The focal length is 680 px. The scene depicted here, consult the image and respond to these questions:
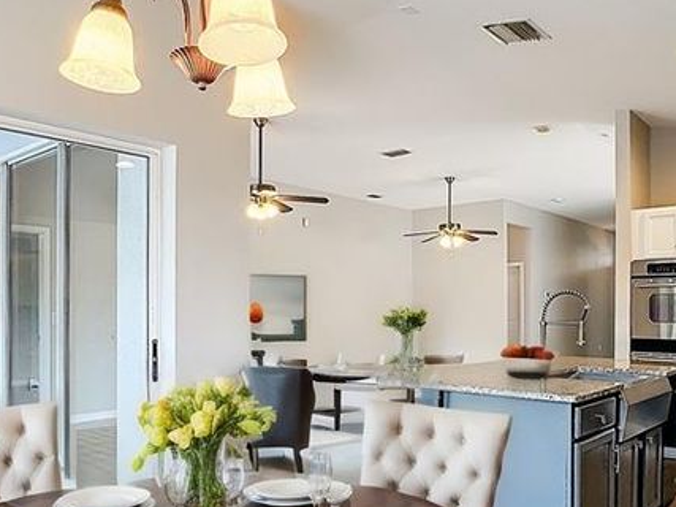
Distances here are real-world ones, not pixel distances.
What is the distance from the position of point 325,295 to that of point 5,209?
635 centimetres

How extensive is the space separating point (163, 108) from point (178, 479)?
2.36 meters

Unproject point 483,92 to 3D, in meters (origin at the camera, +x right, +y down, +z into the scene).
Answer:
(1.07, -1.17, 5.21)

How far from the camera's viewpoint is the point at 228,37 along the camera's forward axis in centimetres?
154

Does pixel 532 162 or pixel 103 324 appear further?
pixel 532 162

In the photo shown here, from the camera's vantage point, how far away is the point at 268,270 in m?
8.66

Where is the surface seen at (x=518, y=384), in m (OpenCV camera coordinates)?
(0.91, 0.68, 3.41)

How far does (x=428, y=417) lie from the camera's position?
2225 mm

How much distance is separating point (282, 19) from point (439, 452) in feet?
8.51

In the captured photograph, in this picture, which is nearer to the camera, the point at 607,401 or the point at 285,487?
the point at 285,487

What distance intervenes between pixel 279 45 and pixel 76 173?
2151 mm

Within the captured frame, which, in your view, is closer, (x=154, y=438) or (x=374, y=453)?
(x=154, y=438)

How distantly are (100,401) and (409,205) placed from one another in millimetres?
7586

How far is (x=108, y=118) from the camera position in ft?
10.4

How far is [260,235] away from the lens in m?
8.63

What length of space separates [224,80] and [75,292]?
4.70 feet

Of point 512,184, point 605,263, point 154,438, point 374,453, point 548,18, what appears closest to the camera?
point 154,438

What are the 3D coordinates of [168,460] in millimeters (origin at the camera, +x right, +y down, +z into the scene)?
(-386, 473, 1480)

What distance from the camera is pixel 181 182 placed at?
137 inches

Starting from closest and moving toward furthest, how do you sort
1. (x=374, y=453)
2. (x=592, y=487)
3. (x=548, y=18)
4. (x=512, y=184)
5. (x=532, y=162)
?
(x=374, y=453) < (x=592, y=487) < (x=548, y=18) < (x=532, y=162) < (x=512, y=184)

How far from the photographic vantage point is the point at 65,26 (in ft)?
9.78

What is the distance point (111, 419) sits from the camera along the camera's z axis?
3.44 m

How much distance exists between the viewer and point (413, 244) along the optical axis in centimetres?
1086
